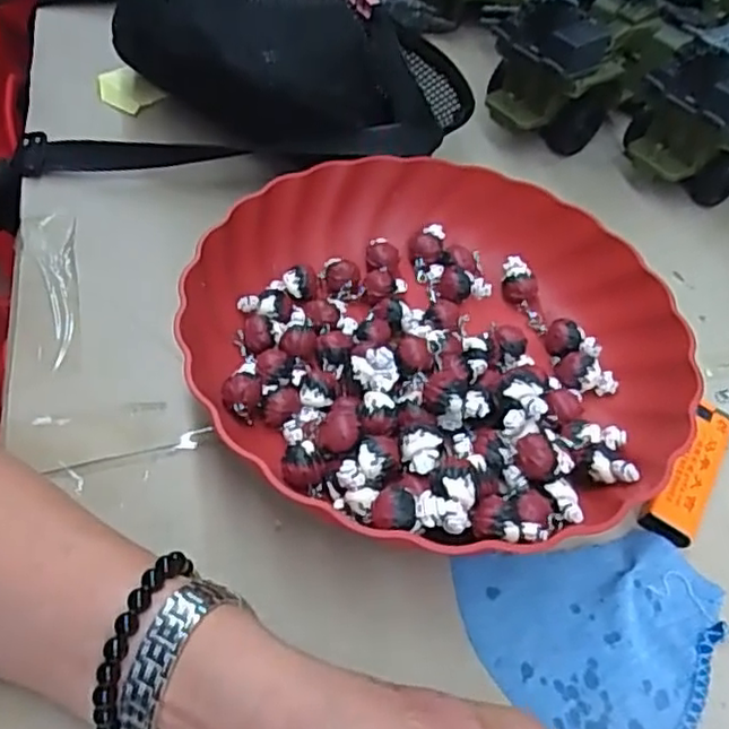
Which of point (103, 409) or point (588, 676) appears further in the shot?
point (103, 409)

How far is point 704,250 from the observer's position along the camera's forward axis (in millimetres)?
490

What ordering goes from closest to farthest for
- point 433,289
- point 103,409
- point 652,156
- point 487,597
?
point 487,597
point 103,409
point 433,289
point 652,156

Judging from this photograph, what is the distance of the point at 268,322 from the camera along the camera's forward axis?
36.7cm

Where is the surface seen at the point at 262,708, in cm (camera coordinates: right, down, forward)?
(-3.0, 10.2, 21.7)

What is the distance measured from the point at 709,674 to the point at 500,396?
0.451 feet

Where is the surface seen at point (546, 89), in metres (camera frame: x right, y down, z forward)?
(0.126, -0.191, 0.488)

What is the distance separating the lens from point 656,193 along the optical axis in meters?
0.516

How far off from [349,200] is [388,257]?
41 millimetres

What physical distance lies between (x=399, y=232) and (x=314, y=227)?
2.15 inches

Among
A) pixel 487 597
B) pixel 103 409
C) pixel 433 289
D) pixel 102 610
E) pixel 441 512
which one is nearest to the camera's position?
pixel 102 610

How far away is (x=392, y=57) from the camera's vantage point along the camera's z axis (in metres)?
0.440

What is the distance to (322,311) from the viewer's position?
1.235 ft

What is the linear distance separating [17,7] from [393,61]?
2.834ft

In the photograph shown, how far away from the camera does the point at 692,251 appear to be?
0.486 metres

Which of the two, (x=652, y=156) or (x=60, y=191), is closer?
(x=60, y=191)

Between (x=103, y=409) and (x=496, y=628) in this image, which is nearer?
(x=496, y=628)

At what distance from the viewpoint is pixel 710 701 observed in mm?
300

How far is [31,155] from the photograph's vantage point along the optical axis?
0.442 m

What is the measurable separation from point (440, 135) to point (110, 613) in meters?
0.344

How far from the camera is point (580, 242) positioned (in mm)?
417

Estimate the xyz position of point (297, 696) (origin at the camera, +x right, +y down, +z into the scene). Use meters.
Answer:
(-0.020, 0.099, 0.217)

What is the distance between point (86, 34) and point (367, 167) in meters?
0.325
